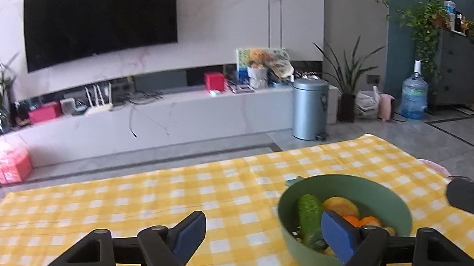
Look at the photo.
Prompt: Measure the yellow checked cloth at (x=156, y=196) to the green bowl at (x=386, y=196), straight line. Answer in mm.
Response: around 430 millimeters

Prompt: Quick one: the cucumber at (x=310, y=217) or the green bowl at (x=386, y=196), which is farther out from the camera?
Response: the green bowl

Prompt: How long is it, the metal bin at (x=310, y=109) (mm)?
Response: around 419 millimeters

